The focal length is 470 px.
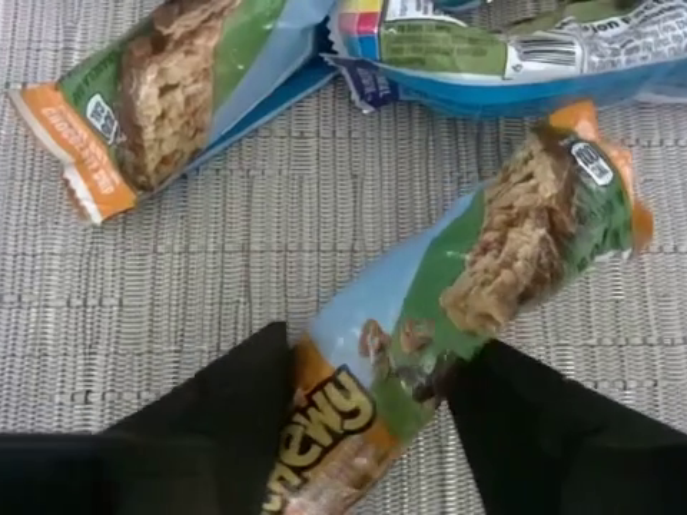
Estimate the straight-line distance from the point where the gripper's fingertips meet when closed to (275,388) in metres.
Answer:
0.030

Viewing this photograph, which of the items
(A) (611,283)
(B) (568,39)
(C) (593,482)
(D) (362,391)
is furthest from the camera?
(A) (611,283)

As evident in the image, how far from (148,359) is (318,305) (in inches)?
1.73

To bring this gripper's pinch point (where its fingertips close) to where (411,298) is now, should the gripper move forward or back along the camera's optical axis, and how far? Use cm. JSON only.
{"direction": "back", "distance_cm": 2.2}

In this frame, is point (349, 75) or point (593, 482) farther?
point (349, 75)

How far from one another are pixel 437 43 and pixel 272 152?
0.049 m

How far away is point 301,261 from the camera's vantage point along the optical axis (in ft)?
0.392

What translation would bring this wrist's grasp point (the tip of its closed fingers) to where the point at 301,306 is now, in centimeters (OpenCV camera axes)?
(-1.6, -0.8, 0.8)

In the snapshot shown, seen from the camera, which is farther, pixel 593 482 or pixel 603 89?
pixel 603 89

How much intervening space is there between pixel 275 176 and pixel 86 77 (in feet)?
0.163

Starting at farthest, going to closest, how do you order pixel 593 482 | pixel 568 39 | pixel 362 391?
pixel 568 39, pixel 362 391, pixel 593 482

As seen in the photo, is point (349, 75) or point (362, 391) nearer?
point (362, 391)

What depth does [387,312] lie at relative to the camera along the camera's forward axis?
0.088 meters

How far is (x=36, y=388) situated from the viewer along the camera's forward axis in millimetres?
107

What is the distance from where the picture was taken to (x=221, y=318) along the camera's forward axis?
115 millimetres

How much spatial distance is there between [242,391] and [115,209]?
0.061m

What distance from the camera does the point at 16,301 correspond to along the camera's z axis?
0.362 ft

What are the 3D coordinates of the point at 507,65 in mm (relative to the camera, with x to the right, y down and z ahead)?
(36, -43, 104)

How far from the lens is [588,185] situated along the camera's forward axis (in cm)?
9.8

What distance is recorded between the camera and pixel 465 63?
0.104 metres

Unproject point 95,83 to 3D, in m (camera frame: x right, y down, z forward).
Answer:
(-0.057, -0.040, 0.104)

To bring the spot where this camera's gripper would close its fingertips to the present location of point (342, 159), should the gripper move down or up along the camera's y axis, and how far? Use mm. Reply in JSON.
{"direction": "up", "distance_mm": 47}

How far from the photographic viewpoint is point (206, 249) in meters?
0.117

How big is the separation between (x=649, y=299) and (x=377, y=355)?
0.088 metres

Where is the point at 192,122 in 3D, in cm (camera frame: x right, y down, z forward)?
(-3.5, -3.1, 10.6)

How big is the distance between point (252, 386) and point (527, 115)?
9.0cm

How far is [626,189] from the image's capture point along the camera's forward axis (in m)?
0.101
